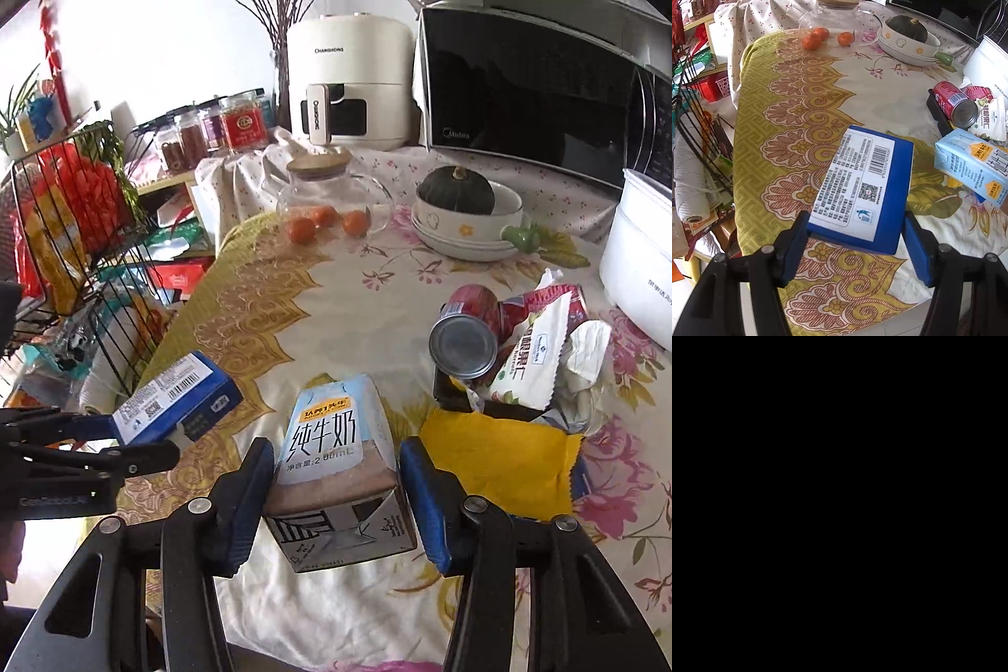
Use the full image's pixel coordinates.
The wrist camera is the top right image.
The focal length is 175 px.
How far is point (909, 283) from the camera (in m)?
0.157
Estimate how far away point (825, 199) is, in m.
0.105
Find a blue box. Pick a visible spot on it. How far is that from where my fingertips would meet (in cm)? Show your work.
Where the fingertips would meet: pixel (854, 215), depth ≈ 13.1 cm
Blue box: pixel (863, 184), depth ≈ 11.2 cm
Forward = object depth − fingertip depth = 11.2 − 13.1 = -1.9 cm
Right of the fingertips ≈ 0.5 cm
Down from the fingertips ≈ -2.5 cm
Straight-line distance = √(forward² + right² + down²) = √((-1.9)² + 0.5² + (-2.5)²) = 3.2 cm
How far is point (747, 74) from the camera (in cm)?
23.3
